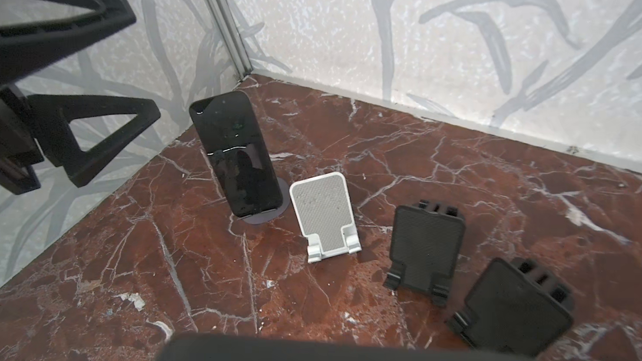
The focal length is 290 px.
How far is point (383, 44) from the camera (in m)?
0.51
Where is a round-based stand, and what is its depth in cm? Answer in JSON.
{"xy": [262, 216], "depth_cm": 44.2}
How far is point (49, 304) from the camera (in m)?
0.41
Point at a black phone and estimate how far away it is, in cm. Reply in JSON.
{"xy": [241, 159], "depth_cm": 37.2}
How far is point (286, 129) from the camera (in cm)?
55.2
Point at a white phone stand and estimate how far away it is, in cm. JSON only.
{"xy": [327, 216], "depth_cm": 35.4}
